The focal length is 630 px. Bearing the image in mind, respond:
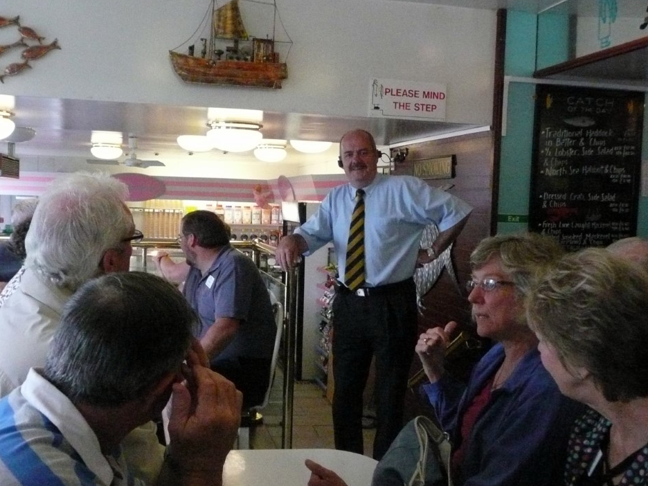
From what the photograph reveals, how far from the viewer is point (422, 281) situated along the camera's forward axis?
4.03 meters

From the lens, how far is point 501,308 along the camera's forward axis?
164 centimetres

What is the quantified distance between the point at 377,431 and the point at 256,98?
1.70 m

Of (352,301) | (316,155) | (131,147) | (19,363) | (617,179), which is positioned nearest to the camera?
(19,363)

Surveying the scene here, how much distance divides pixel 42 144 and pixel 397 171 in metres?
5.65

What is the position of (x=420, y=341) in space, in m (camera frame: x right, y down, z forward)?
(0.30, 0.30, 1.94)

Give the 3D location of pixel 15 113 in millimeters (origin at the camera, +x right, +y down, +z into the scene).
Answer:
(-1759, -741, 3490)

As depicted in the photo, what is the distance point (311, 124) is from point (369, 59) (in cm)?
63

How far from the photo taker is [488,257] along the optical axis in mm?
1716

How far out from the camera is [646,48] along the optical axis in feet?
9.15

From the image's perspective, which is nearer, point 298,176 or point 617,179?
point 617,179

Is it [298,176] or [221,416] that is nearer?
[221,416]

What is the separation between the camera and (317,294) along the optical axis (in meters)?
5.97

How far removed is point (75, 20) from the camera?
284 centimetres

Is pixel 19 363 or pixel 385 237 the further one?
pixel 385 237

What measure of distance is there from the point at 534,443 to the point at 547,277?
1.17ft

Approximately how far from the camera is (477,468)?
146 cm

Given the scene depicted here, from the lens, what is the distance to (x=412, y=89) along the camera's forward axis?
10.6 ft

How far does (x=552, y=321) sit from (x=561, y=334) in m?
0.03

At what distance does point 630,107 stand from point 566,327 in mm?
2775

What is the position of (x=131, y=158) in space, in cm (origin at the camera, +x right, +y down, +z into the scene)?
(-237, -104, 758)

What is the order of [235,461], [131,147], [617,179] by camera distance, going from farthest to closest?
[131,147] → [617,179] → [235,461]

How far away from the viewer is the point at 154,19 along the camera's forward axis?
2.93m
